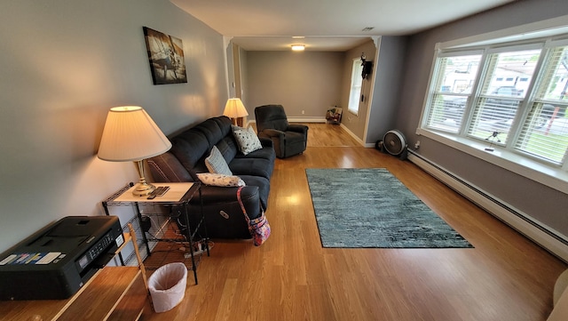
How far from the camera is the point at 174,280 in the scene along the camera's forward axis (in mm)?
1585

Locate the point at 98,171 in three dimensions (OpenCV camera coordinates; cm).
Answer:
(-118, 7, 145)

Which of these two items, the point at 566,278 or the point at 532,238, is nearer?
the point at 566,278

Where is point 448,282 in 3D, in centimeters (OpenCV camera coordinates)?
(125, 92, 172)

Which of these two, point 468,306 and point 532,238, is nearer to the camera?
point 468,306

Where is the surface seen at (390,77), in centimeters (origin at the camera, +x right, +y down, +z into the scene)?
(215, -168, 461)

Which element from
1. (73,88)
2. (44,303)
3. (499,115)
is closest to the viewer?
(44,303)

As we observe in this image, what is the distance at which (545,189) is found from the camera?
6.94 feet

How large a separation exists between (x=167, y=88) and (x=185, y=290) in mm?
1836

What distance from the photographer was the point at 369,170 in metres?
3.81

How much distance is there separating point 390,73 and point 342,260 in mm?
4081

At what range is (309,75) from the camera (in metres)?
7.37

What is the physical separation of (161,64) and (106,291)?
1.86 meters

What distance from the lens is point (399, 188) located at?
10.3 ft

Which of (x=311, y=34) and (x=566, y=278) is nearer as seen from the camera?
(x=566, y=278)

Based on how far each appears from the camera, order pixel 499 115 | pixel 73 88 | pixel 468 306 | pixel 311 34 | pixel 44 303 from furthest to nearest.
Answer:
pixel 311 34 → pixel 499 115 → pixel 468 306 → pixel 73 88 → pixel 44 303

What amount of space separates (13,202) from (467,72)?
15.2 ft

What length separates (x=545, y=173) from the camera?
6.89ft

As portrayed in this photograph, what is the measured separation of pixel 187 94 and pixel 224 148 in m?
0.78

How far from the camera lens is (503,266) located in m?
1.87

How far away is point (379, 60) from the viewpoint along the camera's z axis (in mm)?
4504

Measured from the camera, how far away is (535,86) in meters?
2.37

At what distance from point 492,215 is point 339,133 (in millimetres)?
4073
